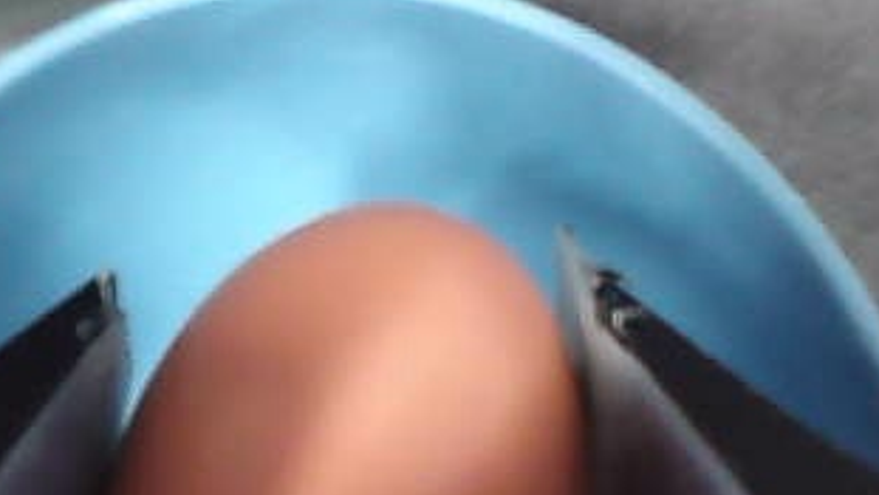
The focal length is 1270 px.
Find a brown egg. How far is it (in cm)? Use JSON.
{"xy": [354, 453], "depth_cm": 9.5}
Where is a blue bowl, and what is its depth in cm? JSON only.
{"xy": [202, 114], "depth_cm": 15.6}
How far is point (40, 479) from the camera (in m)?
0.099
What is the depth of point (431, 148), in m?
0.158
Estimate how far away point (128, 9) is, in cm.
13.5
